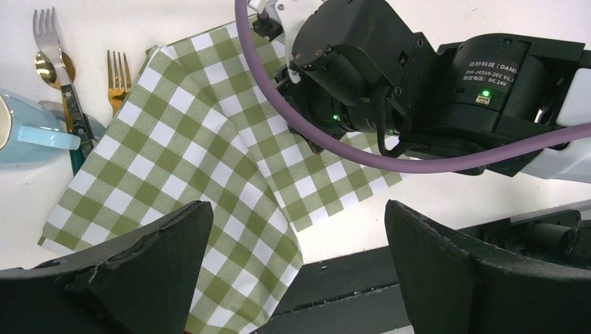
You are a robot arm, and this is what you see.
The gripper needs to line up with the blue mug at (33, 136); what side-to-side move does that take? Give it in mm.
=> Approximately 255 mm left.
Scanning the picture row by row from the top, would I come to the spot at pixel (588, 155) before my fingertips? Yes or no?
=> Yes.
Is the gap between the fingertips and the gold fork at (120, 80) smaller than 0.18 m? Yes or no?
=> no
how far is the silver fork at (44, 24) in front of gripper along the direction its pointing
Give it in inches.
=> 11.4 in ahead.
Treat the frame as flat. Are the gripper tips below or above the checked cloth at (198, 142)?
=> The gripper tips appear below the checked cloth at (198, 142) in the frame.
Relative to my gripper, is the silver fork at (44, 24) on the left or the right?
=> Left for the silver fork at (44, 24).
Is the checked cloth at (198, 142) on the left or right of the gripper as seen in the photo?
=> Should be left.
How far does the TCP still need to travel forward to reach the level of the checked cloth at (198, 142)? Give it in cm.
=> About 19.8 cm.
